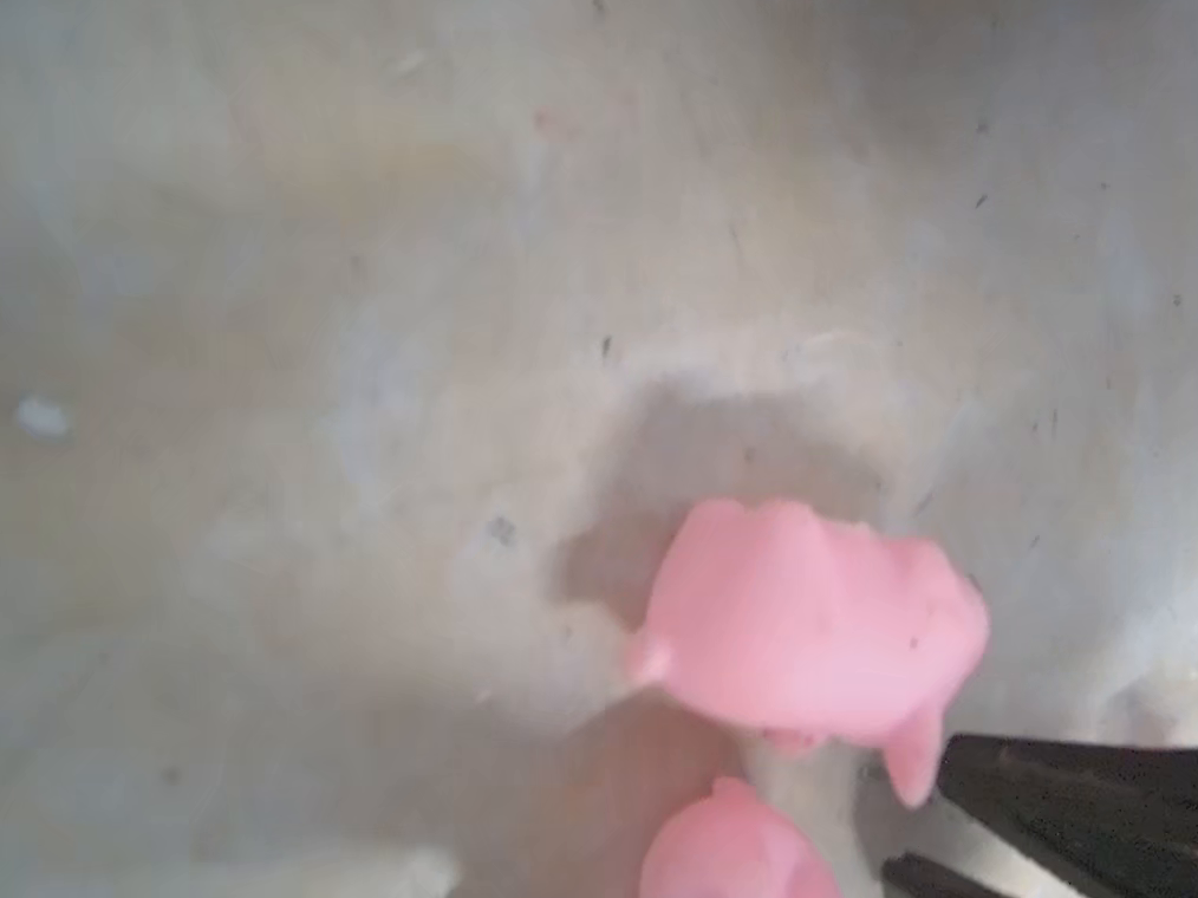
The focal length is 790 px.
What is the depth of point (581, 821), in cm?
10.6
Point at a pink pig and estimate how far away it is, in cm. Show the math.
Pixel: (812, 629)
Edges: (771, 734), (862, 526)
Size in the image = sqrt((862 - 771)^2 + (734 - 526)^2) = 227 px
Actual size ≈ 2.5 cm
Depth = focal length * actual size / size in the image = 790 * 2.5 / 227 = 8.7 cm
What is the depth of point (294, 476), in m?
0.083
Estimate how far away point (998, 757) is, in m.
0.127
